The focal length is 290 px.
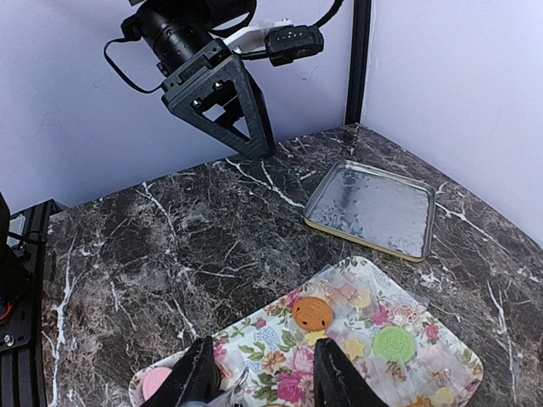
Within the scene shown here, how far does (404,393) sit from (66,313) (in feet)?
1.244

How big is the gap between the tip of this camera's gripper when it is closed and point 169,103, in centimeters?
18.6

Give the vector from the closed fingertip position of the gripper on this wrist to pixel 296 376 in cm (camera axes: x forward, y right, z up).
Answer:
(14.2, 3.0, -10.7)

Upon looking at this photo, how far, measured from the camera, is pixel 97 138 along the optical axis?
1.484ft

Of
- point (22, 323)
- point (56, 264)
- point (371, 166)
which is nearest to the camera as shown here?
point (22, 323)

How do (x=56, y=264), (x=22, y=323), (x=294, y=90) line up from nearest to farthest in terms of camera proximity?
(x=22, y=323), (x=56, y=264), (x=294, y=90)

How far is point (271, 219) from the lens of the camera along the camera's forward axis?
41.1 cm

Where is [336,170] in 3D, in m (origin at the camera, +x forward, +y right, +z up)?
(0.503, 0.129, 0.061)

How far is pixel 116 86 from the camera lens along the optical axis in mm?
423

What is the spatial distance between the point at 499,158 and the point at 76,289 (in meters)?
0.698

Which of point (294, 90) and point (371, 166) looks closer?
point (371, 166)

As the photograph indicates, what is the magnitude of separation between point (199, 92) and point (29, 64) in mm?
379

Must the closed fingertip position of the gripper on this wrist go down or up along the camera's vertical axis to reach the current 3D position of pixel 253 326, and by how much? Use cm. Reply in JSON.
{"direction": "down", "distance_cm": 7.1}

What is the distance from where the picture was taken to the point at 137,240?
382 mm

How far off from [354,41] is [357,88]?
0.385ft

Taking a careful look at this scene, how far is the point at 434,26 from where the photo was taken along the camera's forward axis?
41.9cm

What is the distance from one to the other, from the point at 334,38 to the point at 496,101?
37.1 centimetres

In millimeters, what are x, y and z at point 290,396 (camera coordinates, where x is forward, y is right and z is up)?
(220, 24, -172)

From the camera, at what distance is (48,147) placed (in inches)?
16.24

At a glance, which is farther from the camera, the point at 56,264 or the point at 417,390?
the point at 56,264

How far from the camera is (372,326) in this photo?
10.54 inches

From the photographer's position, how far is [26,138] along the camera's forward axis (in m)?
0.383

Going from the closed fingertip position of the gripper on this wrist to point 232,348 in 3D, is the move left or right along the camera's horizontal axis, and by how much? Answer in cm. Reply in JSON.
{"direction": "left", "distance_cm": 3.1}

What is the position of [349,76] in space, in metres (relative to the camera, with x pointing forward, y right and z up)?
(0.645, 0.212, 0.312)

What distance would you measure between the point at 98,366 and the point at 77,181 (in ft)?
1.195

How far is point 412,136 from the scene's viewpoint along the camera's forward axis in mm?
573
